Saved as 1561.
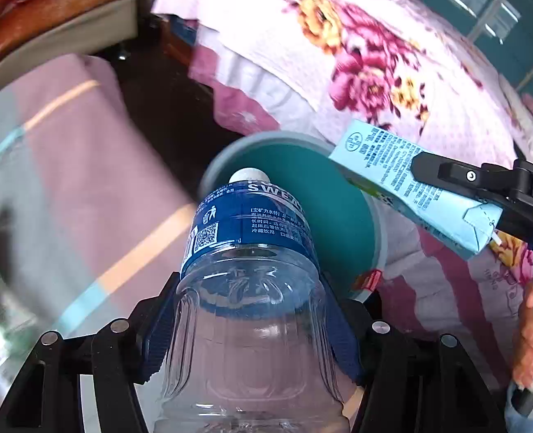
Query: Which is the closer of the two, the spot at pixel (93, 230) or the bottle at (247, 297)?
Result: The bottle at (247, 297).
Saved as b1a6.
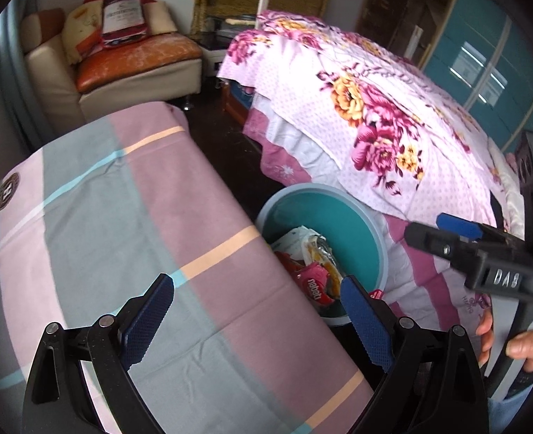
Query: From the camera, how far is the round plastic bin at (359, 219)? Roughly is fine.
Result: 380 mm.
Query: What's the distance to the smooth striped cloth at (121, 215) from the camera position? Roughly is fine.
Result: 213 mm.
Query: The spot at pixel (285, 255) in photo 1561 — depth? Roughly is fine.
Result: 96 mm.
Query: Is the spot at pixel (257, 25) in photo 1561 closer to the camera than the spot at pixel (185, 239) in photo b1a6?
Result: No.
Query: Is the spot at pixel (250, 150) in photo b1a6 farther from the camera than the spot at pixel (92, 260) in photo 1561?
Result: Yes.
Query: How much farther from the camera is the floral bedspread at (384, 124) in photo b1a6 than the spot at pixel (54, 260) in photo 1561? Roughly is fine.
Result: 212 mm.
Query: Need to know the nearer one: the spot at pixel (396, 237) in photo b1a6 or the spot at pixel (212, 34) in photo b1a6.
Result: The spot at pixel (396, 237) in photo b1a6.
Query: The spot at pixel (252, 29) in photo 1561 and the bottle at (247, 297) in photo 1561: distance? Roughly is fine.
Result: 465 mm.
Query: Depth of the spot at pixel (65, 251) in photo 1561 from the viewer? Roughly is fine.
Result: 148 mm.
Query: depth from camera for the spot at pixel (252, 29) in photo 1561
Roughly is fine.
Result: 370 mm.
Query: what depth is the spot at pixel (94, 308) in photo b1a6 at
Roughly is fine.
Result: 156 mm.
